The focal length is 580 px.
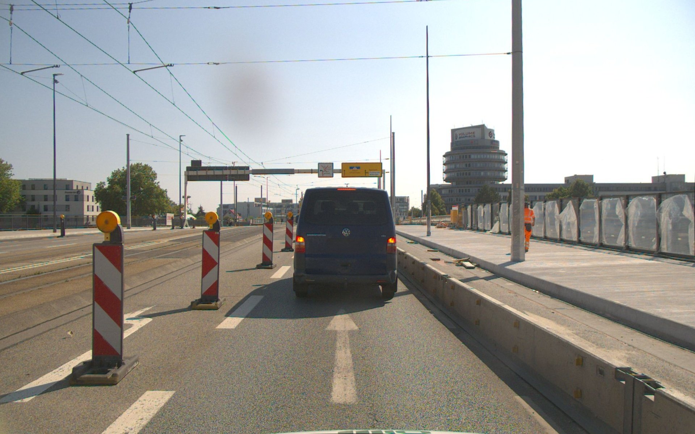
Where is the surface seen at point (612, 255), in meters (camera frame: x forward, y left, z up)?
(17.96, -7.98, -1.22)

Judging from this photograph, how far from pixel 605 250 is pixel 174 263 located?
13.9 m

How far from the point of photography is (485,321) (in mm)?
7294

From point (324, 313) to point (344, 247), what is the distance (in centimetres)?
133

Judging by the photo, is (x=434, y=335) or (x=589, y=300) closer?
(x=434, y=335)

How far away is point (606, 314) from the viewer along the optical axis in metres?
9.74

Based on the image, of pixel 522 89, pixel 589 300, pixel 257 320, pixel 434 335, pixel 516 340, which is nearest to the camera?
pixel 516 340

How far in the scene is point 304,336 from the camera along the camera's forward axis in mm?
7313

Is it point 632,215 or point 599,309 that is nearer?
point 599,309

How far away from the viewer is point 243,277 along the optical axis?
13822 millimetres

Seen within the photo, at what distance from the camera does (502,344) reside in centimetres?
639

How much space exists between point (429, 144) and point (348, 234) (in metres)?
26.1

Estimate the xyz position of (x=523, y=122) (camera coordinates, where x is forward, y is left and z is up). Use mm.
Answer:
(17254, -5035, 2563)

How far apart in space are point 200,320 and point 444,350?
357cm

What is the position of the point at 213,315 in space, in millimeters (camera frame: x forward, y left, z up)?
(8786, 2108, -1465)

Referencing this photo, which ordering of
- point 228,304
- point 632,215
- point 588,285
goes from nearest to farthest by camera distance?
point 228,304 < point 588,285 < point 632,215

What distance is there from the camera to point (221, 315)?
29.0 ft

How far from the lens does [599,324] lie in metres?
8.90

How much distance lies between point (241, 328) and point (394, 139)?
184ft

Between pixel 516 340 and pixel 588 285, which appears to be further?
pixel 588 285

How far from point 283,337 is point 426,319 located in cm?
234

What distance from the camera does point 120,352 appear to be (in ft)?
18.2

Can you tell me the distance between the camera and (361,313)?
9048 millimetres
